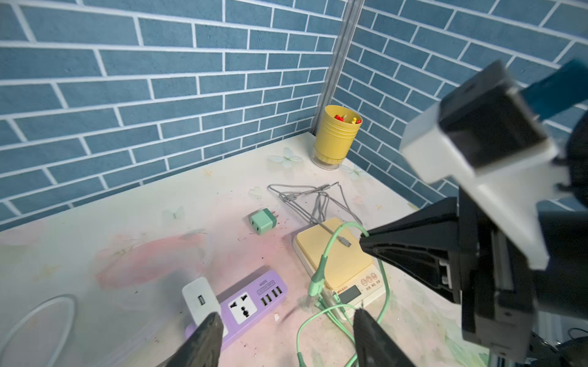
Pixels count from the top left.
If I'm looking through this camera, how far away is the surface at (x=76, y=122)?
34.6 centimeters
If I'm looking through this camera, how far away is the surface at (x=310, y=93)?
72.1 centimeters
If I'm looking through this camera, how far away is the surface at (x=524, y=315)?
9.8 centimeters
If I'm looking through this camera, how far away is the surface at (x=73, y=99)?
32.8 centimeters
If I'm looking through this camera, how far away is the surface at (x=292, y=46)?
55.5 centimeters
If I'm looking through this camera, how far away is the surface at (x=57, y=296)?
30.1 centimeters
